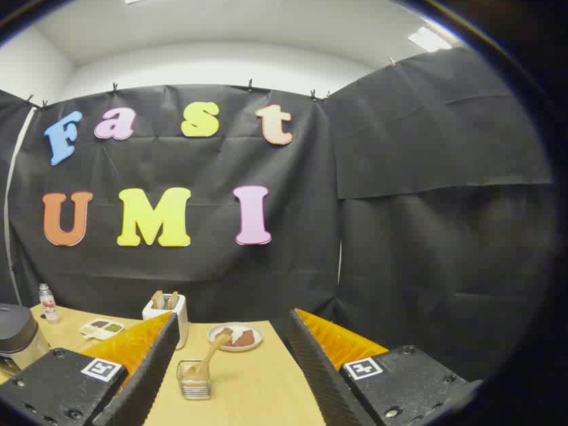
(1) Do you think the wooden spoon at x=210, y=356 or the chopstick holder at x=194, y=380 is closer to the camera?
A) the chopstick holder
B) the wooden spoon
Solution: A)
(2) how far away is the spot at pixel x=175, y=194 from the camera in this shot
A) 59.4 centimeters
B) 91.8 centimeters
Solution: B)
(3) distance camera the spot at pixel x=209, y=287
A) 88.7 centimeters
B) 43.0 centimeters
C) 29.9 centimeters
D) 61.7 centimeters
Solution: A)
